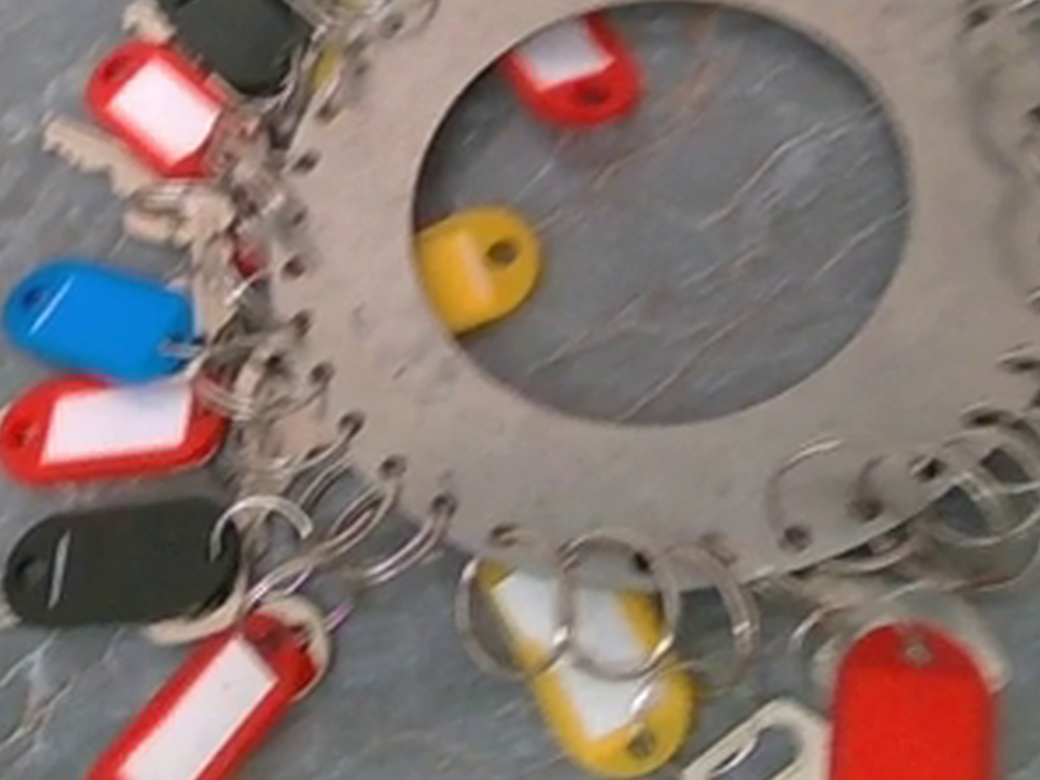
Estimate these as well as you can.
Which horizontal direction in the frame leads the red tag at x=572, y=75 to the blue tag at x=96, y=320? Left.
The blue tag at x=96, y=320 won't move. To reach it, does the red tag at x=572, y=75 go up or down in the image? Down.
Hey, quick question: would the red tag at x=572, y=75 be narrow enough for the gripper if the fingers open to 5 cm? Yes.
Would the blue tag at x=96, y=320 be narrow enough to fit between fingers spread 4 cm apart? Yes.
